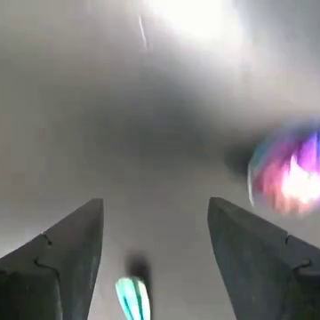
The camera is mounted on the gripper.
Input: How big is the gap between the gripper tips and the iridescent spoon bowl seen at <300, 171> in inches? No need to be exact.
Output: Distance is 4 inches.
